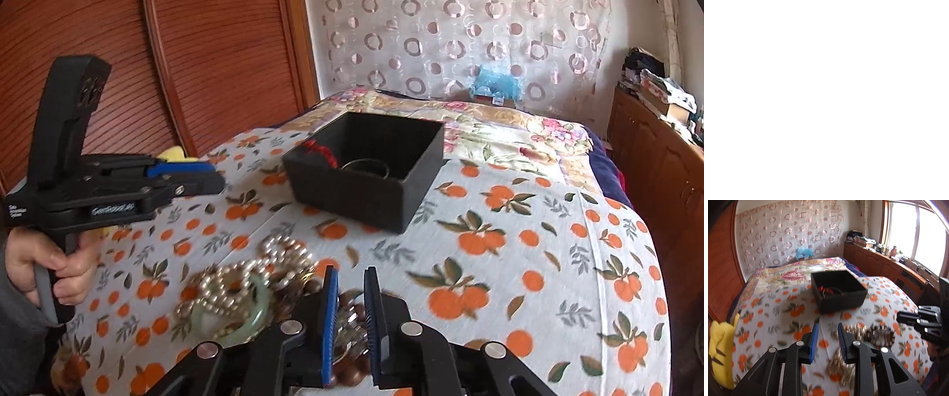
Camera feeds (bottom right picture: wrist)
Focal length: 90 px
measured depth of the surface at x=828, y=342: 18 cm
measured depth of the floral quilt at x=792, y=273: 101 cm
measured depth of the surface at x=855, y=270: 117 cm
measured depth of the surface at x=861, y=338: 18 cm
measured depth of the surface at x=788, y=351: 6 cm
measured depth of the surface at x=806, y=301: 27 cm
